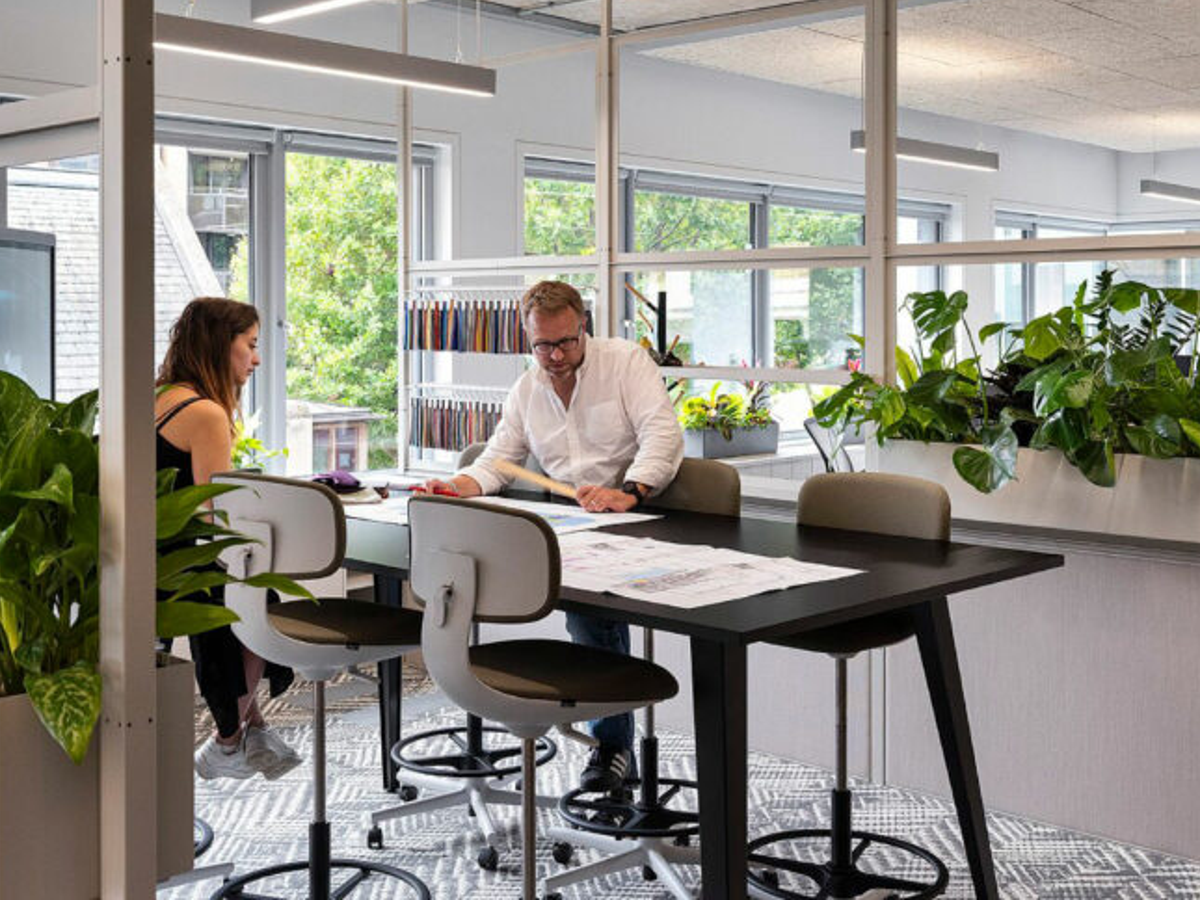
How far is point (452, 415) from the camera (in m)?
5.555
